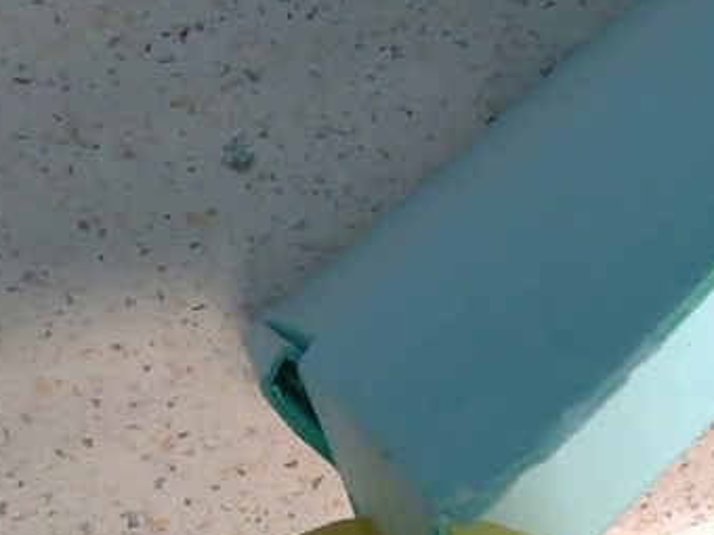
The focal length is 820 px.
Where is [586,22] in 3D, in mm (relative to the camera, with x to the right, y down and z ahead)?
(60, -64, 210)

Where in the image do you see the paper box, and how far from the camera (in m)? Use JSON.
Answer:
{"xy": [658, 200], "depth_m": 0.089}

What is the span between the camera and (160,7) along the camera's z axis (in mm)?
201

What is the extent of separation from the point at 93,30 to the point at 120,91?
1.6cm

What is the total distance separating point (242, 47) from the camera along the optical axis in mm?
203

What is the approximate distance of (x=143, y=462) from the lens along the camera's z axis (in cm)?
19.8

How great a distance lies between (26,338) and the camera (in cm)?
19.6

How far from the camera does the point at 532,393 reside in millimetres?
79

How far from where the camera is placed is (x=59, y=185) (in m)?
0.198

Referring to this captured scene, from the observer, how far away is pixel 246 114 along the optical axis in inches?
7.96

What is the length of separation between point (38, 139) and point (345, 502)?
4.49 inches

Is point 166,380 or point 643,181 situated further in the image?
point 166,380

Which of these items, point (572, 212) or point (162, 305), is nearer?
point (572, 212)

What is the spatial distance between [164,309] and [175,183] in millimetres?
30

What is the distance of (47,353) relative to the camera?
0.197 meters

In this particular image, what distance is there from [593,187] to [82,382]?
0.466 ft

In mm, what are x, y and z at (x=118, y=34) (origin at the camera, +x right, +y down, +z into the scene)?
(-57, -56, 200)
